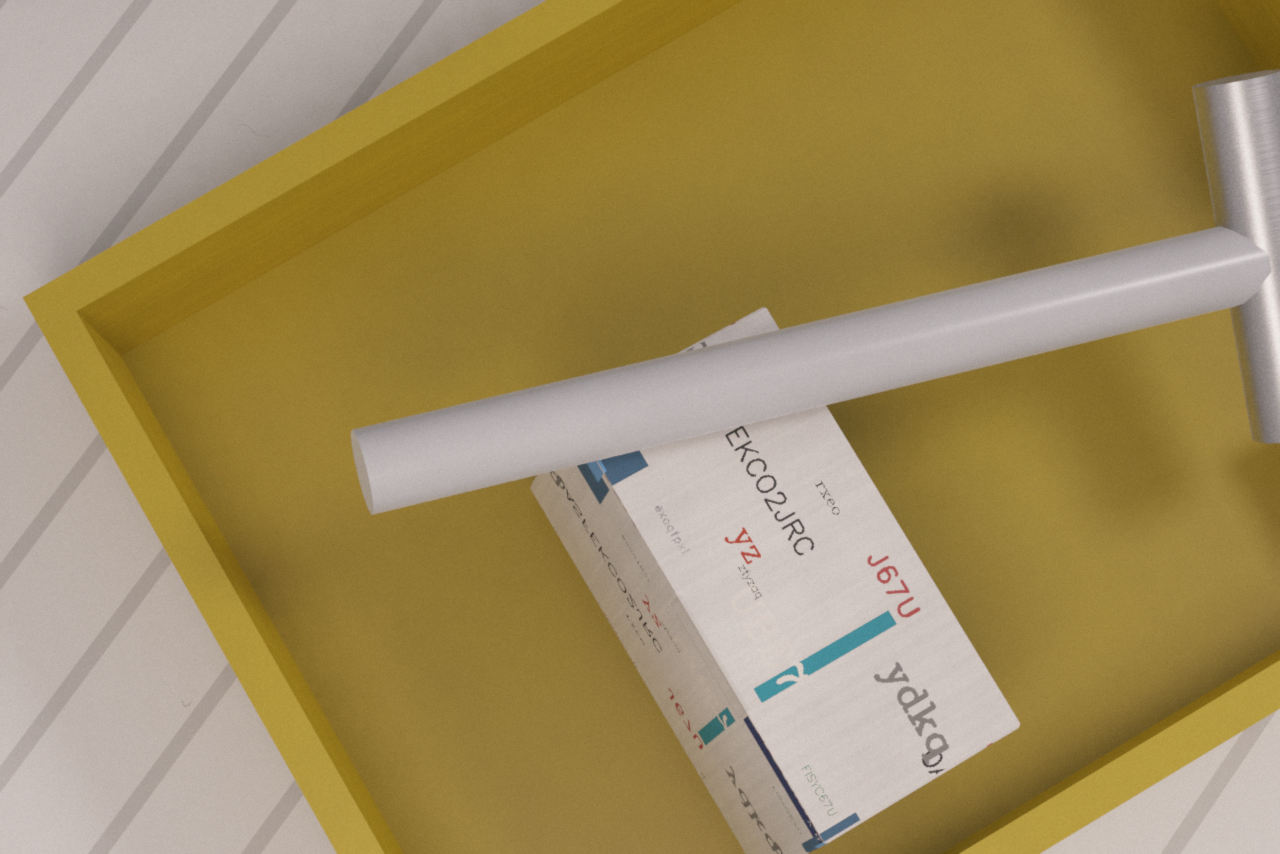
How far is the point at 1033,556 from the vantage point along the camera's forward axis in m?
0.91

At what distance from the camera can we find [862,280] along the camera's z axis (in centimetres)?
92.6

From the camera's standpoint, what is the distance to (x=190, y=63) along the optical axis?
943 millimetres

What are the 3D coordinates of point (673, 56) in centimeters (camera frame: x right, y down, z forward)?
(1.1, -12.4, 93.9)

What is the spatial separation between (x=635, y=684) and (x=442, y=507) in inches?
3.37

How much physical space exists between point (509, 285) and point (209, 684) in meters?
0.16

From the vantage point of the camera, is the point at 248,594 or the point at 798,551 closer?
the point at 798,551

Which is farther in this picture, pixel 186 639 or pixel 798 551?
pixel 186 639

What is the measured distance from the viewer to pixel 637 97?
3.074 ft

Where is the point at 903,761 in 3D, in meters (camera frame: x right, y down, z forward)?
(0.076, 0.096, 0.805)

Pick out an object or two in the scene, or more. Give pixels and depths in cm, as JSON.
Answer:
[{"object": "hammer", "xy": [888, 339], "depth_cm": 81.2}]

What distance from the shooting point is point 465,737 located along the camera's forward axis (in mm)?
902

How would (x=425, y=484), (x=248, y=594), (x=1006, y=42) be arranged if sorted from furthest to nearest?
(x=1006, y=42)
(x=248, y=594)
(x=425, y=484)

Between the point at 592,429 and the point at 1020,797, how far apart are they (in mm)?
208

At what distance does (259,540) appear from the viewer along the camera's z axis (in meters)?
0.91

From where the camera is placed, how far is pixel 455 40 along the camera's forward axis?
944mm

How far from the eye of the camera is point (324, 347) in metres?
0.92

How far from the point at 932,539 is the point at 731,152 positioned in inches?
5.72
